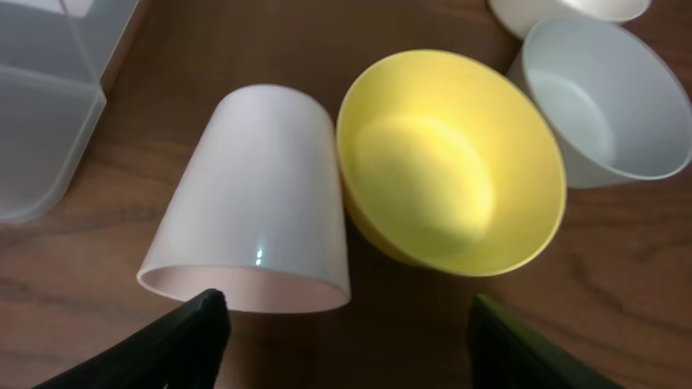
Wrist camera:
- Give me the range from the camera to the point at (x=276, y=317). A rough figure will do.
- 16cm.
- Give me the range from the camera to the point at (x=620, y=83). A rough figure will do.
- 24cm.
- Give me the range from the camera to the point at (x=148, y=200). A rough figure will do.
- 17cm.
